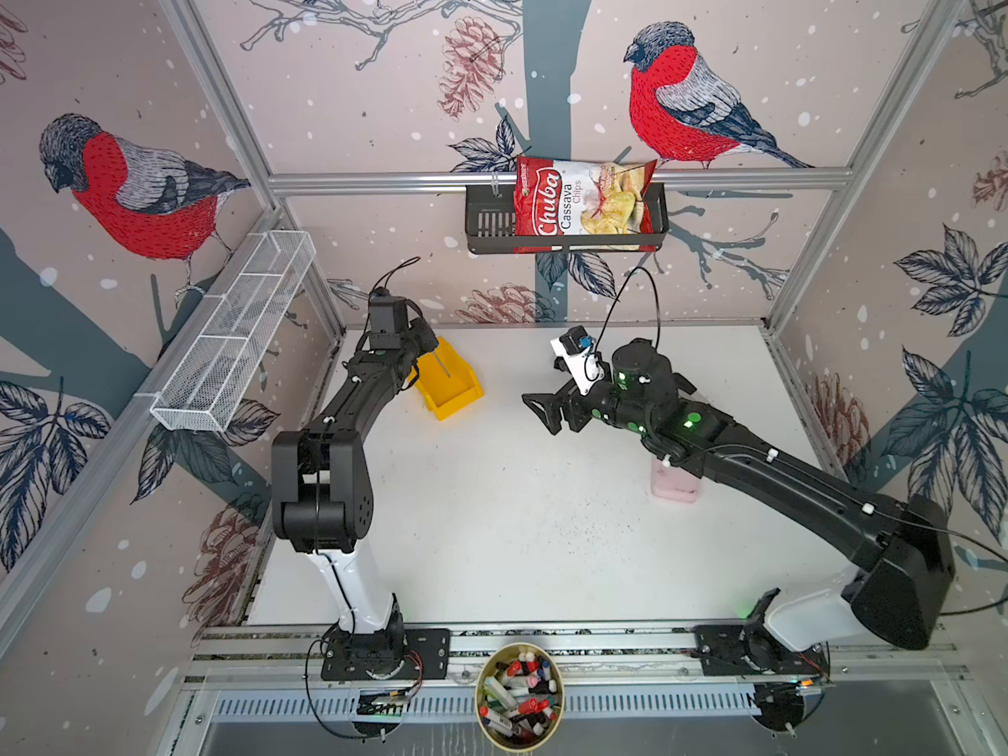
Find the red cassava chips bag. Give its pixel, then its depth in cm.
(578, 197), 88.7 cm
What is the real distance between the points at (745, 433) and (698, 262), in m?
0.71
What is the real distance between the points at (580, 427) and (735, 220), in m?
0.69
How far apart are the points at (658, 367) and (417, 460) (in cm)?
61.5
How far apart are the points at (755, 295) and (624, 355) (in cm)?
80.9
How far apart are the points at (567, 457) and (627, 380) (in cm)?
45.8
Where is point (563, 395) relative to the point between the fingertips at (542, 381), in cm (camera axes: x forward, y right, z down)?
-9.2, 2.7, 1.7
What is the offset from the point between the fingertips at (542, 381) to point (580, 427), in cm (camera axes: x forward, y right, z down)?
-6.9, 5.4, 6.5
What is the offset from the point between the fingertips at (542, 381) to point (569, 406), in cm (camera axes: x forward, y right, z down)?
-10.1, 3.6, 3.1
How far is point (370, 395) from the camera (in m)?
0.61
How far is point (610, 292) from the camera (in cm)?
121.4
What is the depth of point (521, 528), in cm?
88.9
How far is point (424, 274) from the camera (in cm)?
115.4
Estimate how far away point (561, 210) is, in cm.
89.8
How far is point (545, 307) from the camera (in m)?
1.24
